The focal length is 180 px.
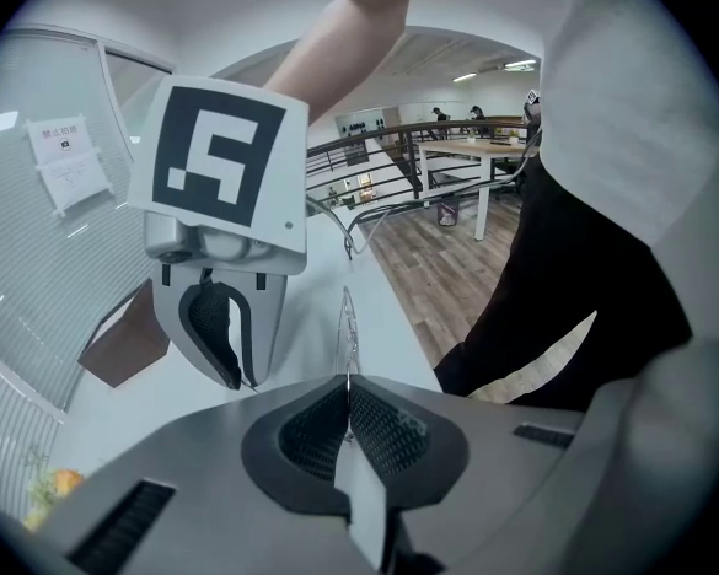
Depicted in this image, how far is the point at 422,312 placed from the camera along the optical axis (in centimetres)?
106.6

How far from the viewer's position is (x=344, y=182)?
2.221 metres

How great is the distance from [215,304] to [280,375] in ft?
0.298

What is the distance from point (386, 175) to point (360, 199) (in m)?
0.607

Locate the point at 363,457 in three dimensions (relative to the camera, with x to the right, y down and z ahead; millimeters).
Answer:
(5, 119, 103)

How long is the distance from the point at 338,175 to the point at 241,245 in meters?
2.639

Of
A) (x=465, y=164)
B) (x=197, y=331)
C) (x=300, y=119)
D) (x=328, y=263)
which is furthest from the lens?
(x=465, y=164)

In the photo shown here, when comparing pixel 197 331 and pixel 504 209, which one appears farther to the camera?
pixel 504 209

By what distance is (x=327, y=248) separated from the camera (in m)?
0.320

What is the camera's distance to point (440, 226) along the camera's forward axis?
1702 millimetres

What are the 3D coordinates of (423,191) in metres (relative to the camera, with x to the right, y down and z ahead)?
(0.783, -1.161, 2.043)

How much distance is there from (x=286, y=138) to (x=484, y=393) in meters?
0.975

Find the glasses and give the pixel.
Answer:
(348,338)

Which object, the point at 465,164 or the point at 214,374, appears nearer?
the point at 214,374

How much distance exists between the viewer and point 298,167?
0.078 m

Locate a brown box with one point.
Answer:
[127,345]

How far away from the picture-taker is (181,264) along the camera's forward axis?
100mm

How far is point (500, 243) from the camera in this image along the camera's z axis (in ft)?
4.425

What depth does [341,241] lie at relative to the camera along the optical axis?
0.328m
